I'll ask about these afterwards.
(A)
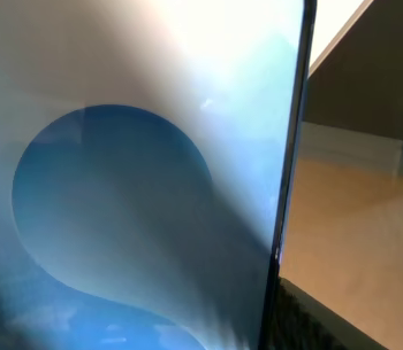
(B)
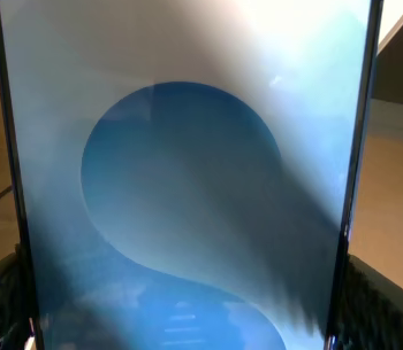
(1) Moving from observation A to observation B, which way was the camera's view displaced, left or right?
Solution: left
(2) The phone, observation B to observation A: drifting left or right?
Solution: left
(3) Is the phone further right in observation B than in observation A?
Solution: yes
